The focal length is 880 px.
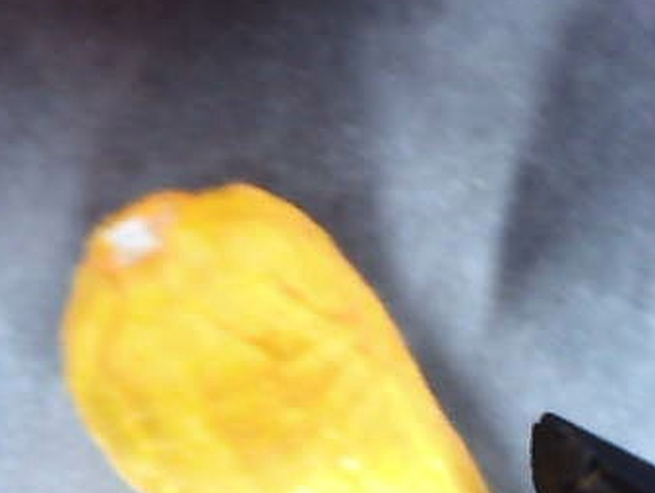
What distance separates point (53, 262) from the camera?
5.21 inches

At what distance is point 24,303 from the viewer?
0.434ft

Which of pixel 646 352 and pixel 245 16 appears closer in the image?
pixel 245 16

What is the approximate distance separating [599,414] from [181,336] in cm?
10.4

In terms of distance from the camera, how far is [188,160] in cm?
13.6

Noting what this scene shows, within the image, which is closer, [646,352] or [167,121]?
[167,121]

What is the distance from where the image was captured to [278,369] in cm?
10.1

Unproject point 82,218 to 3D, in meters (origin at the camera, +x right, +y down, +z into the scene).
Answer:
(-0.038, -0.004, 0.132)

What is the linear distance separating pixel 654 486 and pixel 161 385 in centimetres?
6.0

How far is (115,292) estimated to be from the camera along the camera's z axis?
0.105 m

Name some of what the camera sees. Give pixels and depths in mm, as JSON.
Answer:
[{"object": "corn", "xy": [303, 460], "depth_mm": 103}]

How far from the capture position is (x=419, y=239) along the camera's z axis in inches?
6.00

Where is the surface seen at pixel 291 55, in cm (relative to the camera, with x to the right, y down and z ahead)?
(-0.6, -3.0, 13.7)

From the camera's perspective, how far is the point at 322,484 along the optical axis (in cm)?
10.5

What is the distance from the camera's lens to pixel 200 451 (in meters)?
0.102

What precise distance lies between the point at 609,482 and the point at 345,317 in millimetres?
38

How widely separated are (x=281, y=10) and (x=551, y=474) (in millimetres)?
78

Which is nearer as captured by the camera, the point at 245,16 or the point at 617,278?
the point at 245,16
